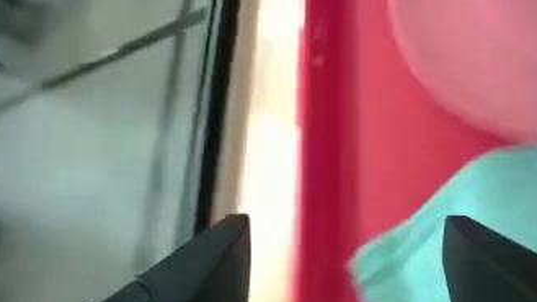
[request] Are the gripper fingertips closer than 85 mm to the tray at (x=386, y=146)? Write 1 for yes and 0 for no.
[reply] 0
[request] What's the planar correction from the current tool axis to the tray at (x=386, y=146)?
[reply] right by 35 mm, down by 46 mm
